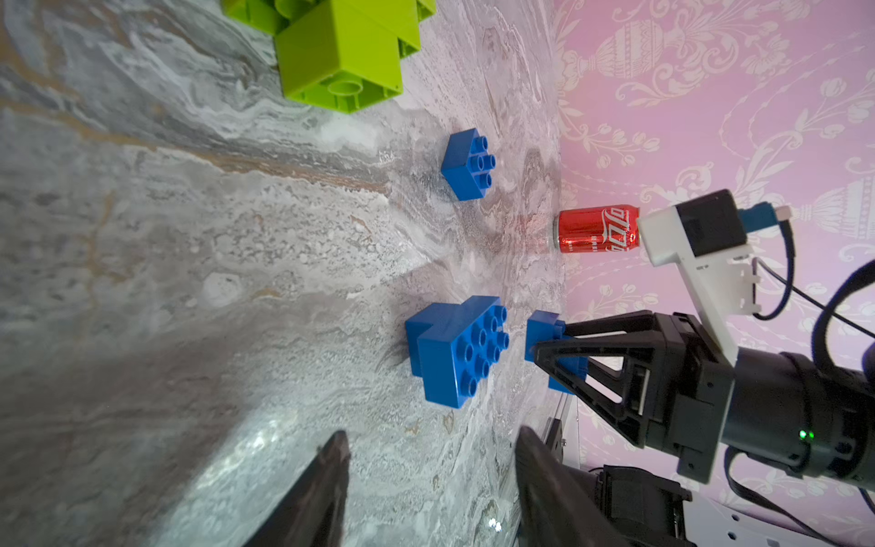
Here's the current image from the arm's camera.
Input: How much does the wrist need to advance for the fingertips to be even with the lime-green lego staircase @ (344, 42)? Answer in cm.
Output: 5.2 cm in the pointing direction.
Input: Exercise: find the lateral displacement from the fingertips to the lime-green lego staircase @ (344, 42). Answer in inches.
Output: 1.1 in to the left.
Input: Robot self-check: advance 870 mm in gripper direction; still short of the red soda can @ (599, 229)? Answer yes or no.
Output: No
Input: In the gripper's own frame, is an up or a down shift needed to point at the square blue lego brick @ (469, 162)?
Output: The gripper should go up.
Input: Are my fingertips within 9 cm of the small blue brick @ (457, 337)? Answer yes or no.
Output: Yes
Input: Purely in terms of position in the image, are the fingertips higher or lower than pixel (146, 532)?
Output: The fingertips are higher in the image.
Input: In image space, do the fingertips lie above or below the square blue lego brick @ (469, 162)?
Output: The fingertips appear below the square blue lego brick @ (469, 162) in the image.
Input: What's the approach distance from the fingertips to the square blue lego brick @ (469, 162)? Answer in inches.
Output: Approximately 5.6 in.
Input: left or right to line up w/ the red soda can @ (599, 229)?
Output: Easy: right.
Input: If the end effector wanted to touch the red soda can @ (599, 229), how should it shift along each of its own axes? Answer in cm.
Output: You'd move 24.4 cm to the right, 6.8 cm down and 36.6 cm forward.
